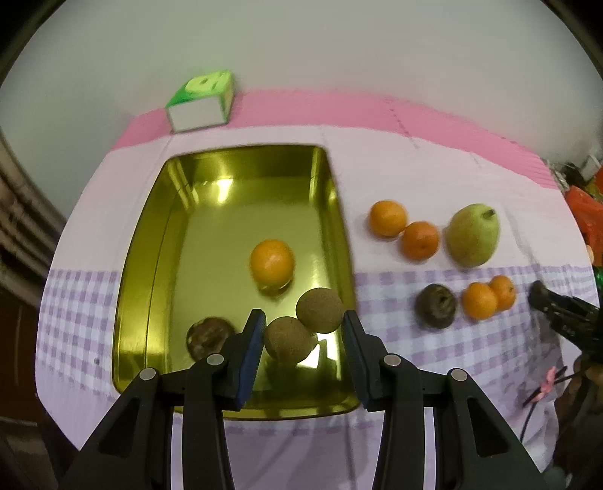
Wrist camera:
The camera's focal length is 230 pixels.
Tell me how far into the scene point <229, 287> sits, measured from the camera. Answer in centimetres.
19.1 centimetres
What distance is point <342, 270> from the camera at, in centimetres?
17.1 centimetres
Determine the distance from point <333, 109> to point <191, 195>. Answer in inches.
11.0 inches
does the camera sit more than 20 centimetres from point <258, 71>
yes
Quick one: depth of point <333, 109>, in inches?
13.5 inches
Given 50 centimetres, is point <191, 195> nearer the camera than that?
yes
